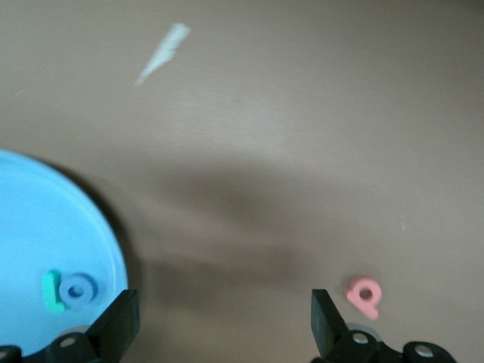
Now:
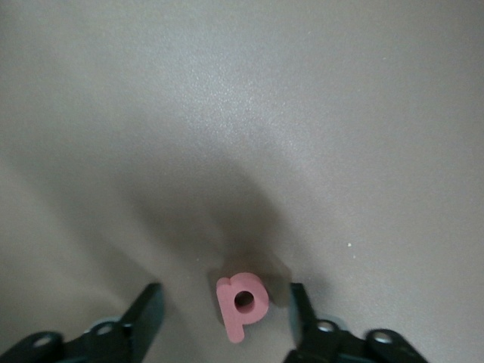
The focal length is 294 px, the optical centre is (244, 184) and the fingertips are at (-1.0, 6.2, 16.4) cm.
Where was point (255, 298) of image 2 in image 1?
[373, 292]
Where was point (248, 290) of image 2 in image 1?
[367, 288]
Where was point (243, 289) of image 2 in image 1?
[363, 288]
